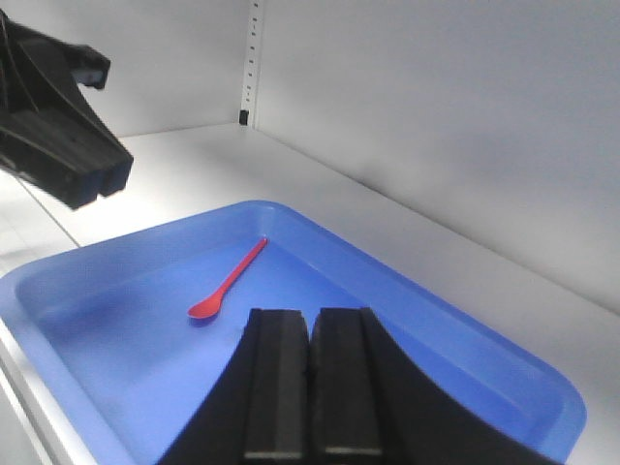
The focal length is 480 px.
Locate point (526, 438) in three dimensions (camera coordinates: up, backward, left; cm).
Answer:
(-14.3, -31.0, -13.9)

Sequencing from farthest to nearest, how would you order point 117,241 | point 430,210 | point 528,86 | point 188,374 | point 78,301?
1. point 430,210
2. point 528,86
3. point 117,241
4. point 78,301
5. point 188,374

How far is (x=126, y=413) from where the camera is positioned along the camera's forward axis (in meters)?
0.28

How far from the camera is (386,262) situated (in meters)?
0.49

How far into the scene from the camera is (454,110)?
1.763 feet

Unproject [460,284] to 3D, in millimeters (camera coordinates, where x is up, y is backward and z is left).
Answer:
(-67, -475, -149)

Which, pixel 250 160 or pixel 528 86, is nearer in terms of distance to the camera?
pixel 528 86

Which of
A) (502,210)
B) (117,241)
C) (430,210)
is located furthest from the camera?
(430,210)

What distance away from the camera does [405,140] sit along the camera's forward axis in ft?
1.94

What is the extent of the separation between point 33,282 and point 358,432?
1.045ft

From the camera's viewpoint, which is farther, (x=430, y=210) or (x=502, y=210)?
(x=430, y=210)

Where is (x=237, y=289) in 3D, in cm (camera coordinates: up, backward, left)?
(-6.1, -40.1, 6.0)

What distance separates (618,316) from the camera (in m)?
0.47

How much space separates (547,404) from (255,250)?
0.26 meters

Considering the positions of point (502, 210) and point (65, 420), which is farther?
point (502, 210)

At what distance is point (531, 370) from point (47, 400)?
31.3 centimetres

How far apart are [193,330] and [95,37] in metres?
0.41

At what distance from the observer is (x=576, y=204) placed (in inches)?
18.72

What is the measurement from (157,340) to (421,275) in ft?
0.86

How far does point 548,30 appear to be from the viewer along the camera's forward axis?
455mm

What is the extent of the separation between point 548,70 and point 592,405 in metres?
0.30

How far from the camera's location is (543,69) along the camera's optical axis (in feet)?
1.53

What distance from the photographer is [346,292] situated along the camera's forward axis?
42.5 cm
